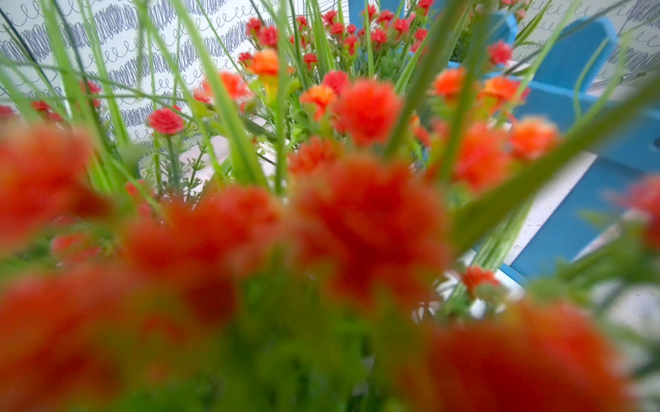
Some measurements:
Are the camera and the point at (541, 244) separated by more than 30 centimetres? (yes/no)
No

Tell me how far into the scene the point at (234, 364) sits, measured from the camera. (in cm) Write numbers in words.
Five centimetres

How far is the point at (539, 241) from where the picture was taken, in cm? Write numbers in words.
Fifteen centimetres

